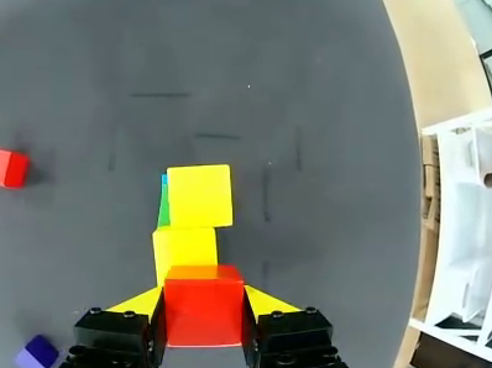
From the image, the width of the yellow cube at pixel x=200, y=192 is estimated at 2.9 cm.
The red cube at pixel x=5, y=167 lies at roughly 16.3 cm from the camera.
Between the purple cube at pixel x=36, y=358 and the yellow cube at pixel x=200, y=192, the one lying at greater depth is the purple cube.
